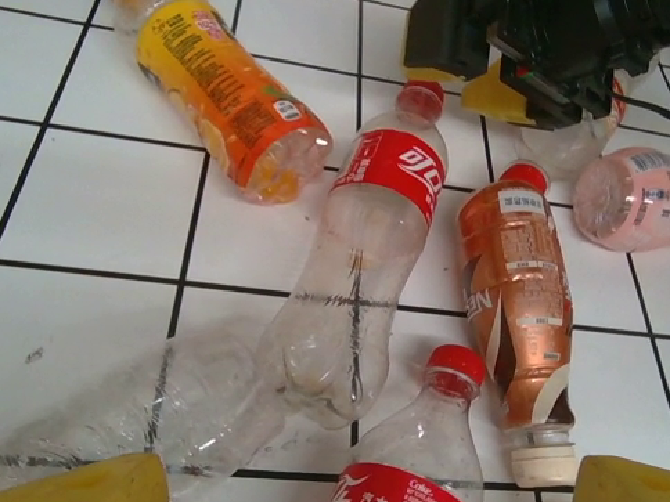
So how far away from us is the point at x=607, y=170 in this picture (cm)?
35.2cm, roughly.
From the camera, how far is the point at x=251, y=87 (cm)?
Approximately 31.2cm.
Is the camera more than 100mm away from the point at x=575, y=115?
Yes.
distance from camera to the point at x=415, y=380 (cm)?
Looks like 30.1cm.
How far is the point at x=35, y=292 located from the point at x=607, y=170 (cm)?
Close to 34.8cm.
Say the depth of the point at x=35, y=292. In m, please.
Roughly 0.291m from the viewpoint.
